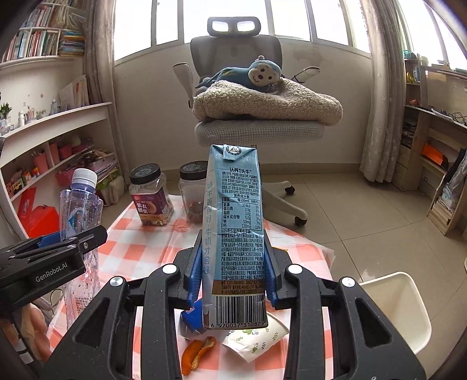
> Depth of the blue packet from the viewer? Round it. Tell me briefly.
Roughly 21 cm from the viewpoint.
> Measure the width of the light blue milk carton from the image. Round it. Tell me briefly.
3 cm
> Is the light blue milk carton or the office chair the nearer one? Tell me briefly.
Should be the light blue milk carton.
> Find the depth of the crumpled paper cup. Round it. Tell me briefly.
Looks like 19 cm.
